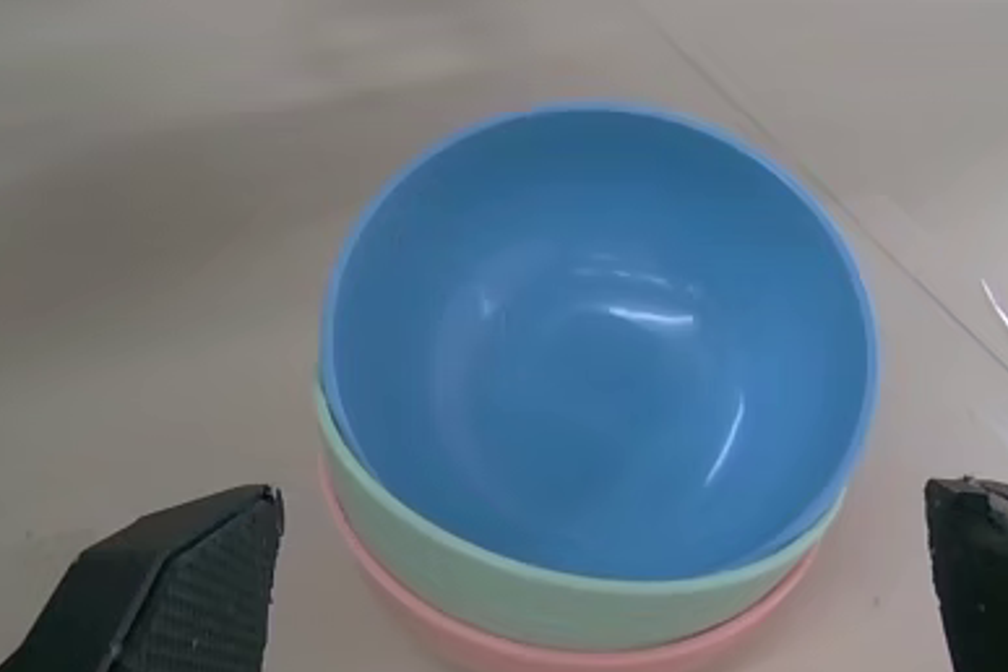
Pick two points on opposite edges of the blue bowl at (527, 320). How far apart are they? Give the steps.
Actual size: about 13.0 cm
Edges: (333, 272), (872, 407)
Apparent size = sqrt((872 - 333)^2 + (407 - 272)^2) = 556 px
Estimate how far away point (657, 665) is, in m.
0.236
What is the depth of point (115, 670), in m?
0.066
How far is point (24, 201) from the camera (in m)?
0.396
